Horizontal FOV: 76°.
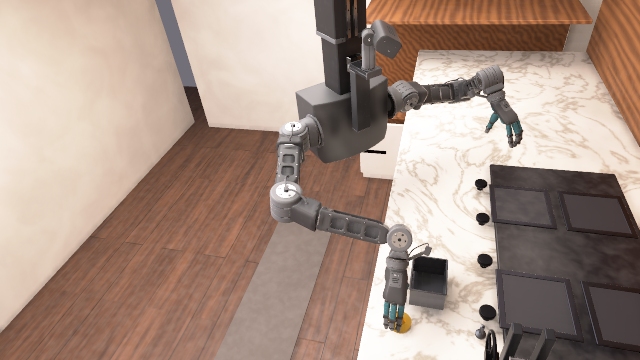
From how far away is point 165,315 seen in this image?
2.417 metres

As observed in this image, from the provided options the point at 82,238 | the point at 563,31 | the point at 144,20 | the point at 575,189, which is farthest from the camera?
the point at 144,20

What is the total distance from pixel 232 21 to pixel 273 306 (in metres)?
2.257

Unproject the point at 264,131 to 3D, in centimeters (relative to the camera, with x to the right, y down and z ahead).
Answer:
(-53.0, -46.3, 391.7)

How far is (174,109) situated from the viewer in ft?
12.598

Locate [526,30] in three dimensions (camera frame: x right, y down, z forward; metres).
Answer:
(1.392, -1.008, 2.766)

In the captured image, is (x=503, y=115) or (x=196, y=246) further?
(x=196, y=246)

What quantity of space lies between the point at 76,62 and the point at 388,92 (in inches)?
89.48

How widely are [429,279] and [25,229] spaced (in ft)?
8.059

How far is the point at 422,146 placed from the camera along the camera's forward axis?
1.964m

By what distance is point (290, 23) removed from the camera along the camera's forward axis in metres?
3.192

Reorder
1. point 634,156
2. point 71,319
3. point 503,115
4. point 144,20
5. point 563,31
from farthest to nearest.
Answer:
point 144,20
point 563,31
point 71,319
point 634,156
point 503,115

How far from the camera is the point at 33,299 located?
8.520 feet

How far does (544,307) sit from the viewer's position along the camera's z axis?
123.2 cm

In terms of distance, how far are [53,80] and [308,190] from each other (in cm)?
184.7

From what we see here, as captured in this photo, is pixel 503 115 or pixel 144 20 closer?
pixel 503 115

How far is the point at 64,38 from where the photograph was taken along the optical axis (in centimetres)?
265.1

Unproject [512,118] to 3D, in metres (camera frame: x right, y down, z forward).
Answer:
(0.675, -0.216, 1.439)

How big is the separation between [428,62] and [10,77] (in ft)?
8.219

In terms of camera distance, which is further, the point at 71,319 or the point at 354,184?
the point at 354,184

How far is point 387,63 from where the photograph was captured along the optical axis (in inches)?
124.51

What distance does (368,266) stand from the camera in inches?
100.86

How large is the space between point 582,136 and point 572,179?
376 millimetres
